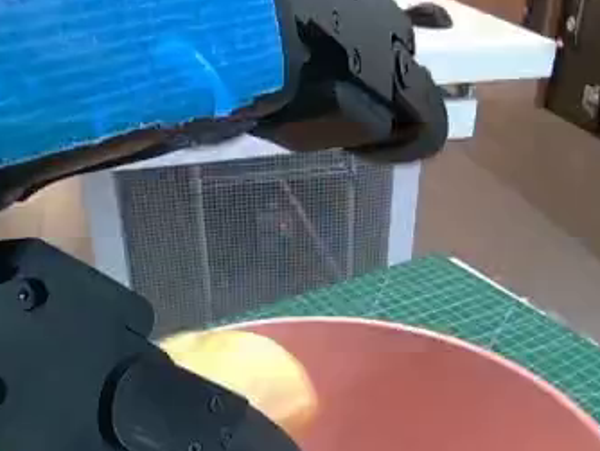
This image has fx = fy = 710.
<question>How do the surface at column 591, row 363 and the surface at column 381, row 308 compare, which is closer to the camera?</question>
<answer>The surface at column 591, row 363</answer>
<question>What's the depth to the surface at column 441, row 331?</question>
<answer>44.9 centimetres</answer>
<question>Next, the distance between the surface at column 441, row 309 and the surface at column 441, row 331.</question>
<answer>2.8 centimetres</answer>
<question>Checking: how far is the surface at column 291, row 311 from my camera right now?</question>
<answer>47.0 centimetres</answer>
